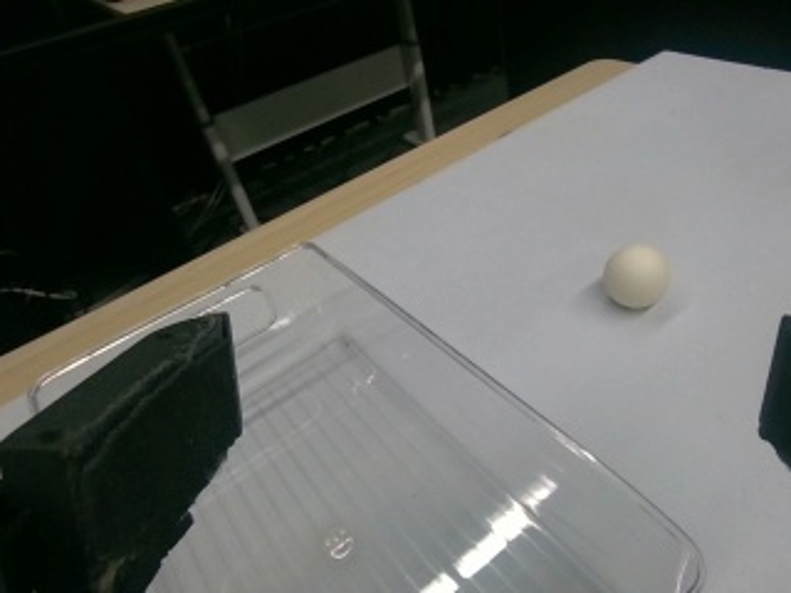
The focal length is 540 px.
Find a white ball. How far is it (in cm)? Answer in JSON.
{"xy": [636, 277], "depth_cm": 32.3}
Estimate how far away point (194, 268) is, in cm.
49.4
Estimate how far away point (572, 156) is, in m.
0.51
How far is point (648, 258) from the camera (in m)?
0.33
